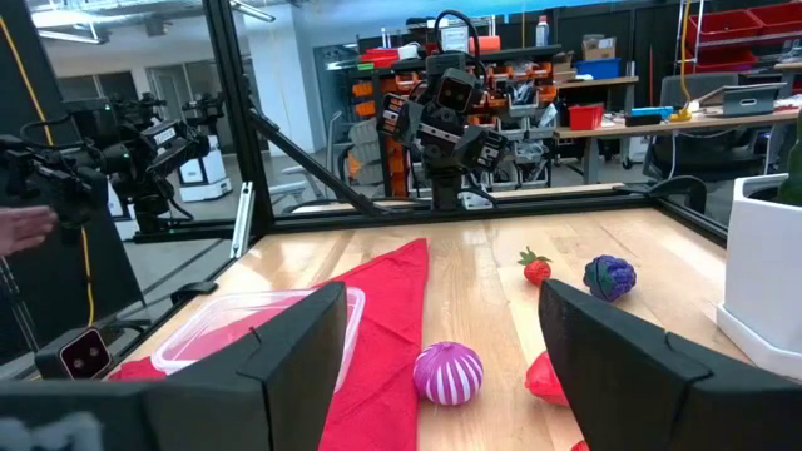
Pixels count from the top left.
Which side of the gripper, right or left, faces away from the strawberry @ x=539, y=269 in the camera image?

Left.

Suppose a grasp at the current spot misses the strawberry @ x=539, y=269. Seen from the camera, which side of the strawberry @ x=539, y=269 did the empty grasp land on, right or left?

Left.

